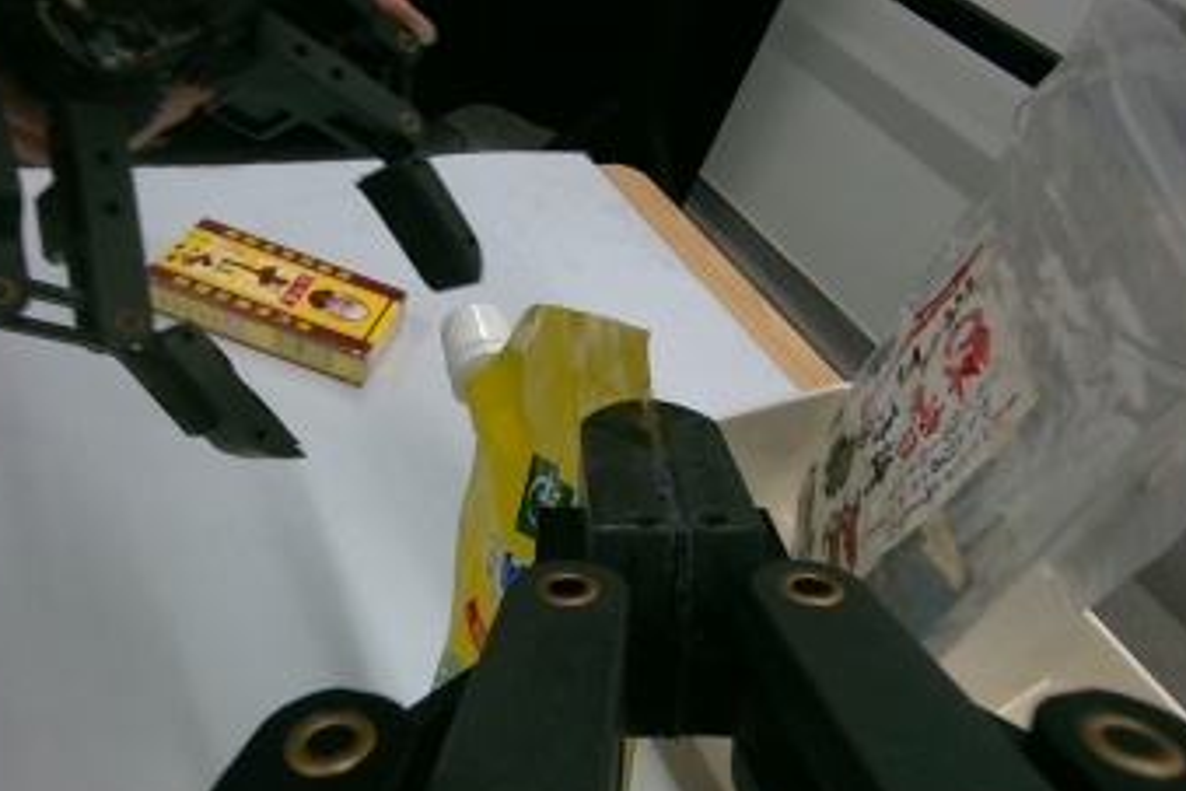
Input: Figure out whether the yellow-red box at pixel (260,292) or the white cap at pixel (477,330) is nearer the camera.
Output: The white cap
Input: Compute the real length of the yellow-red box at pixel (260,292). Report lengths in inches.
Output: 4.9 in
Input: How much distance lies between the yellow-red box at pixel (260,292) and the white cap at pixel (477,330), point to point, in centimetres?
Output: 23.2 cm
